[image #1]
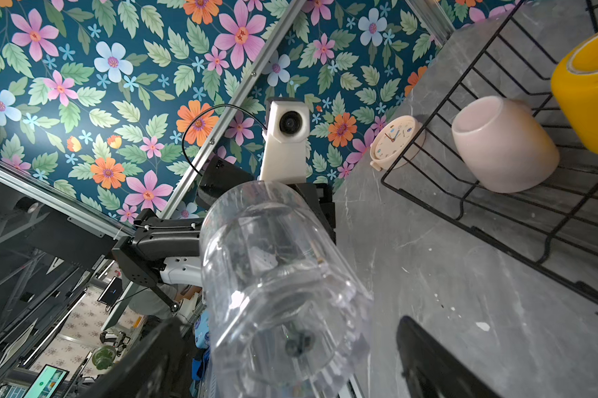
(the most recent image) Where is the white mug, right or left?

right

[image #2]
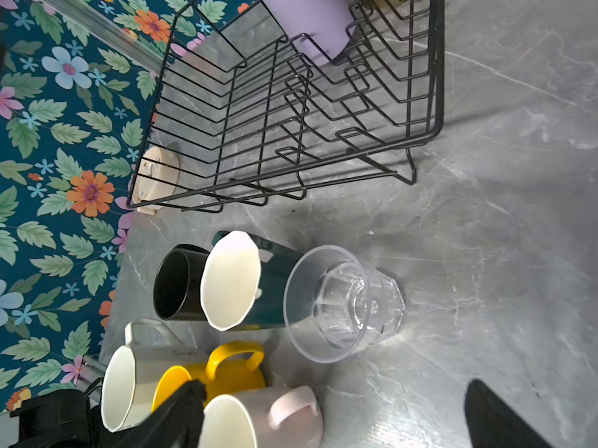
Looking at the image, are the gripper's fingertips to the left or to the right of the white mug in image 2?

right

